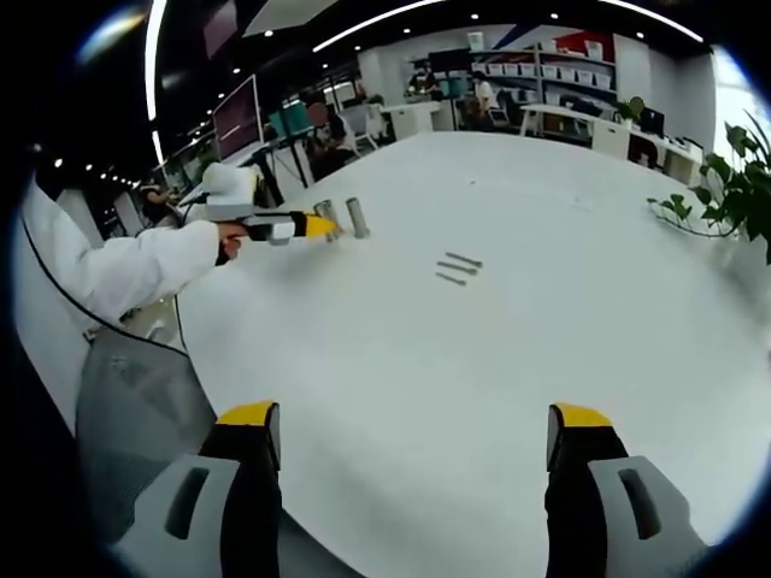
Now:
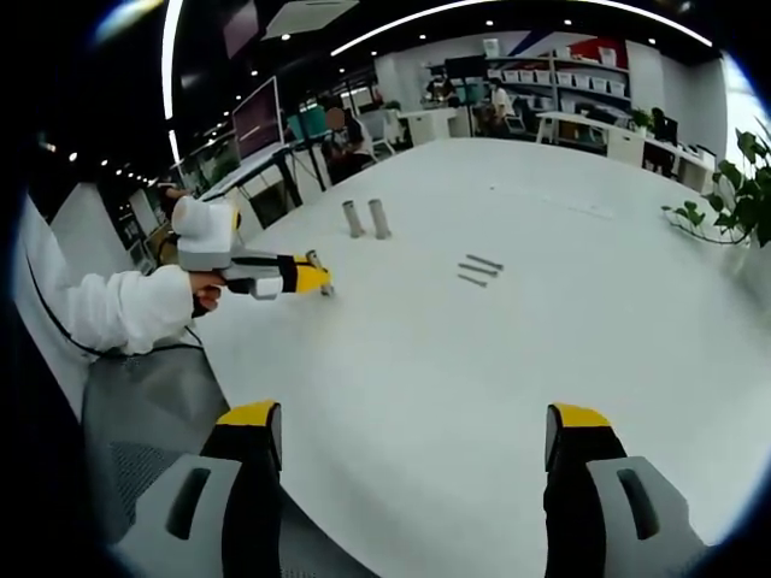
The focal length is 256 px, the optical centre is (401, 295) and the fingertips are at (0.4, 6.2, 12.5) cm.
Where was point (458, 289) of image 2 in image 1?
[439, 288]
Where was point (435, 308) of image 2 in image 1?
[415, 308]
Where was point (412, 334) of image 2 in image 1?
[393, 335]
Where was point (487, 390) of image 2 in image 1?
[473, 390]
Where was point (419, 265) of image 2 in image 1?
[399, 264]
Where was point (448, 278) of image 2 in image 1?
[428, 277]
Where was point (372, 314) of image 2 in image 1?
[353, 316]
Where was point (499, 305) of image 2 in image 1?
[481, 303]
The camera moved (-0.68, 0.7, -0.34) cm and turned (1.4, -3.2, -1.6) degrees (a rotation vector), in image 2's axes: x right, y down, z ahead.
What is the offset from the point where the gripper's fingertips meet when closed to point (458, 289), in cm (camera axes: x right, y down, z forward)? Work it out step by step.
In image 1: (439, 288)
Lens distortion: small
Without the rotation = (439, 288) rotated by (-1.4, 3.2, 1.6) degrees = (454, 295)
Disparity in y = 295 - 289 = 6 px, too small to triangulate
Depth by eye: about 28.8 cm
Right of the camera = (x - centre x) * depth / focal length = (458 - 401) * 28.8 / 256 = 6.4 cm
Down from the camera = (y - centre y) * depth / focal length = (289 - 295) * 28.8 / 256 = -0.7 cm
Offset = (right, down, depth) - fingertips = (6.4, -0.7, 28.8) - (0.4, 6.2, 12.5) = (6.0, -6.9, 16.3) cm
Between the fingers? no
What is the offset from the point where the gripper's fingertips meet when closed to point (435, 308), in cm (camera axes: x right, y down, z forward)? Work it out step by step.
In image 1: (415, 308)
Lens distortion: small
Without the rotation = (415, 308) rotated by (-1.4, 3.2, 1.6) degrees = (429, 315)
Disparity in y = 315 - 308 = 7 px, too small to triangulate
Depth by eye: about 27.3 cm
Right of the camera = (x - centre x) * depth / focal length = (435 - 401) * 27.3 / 256 = 3.6 cm
Down from the camera = (y - centre y) * depth / focal length = (308 - 295) * 27.3 / 256 = 1.4 cm
Offset = (right, down, depth) - fingertips = (3.6, 1.4, 27.3) - (0.4, 6.2, 12.5) = (3.2, -4.8, 14.8) cm
Between the fingers? no
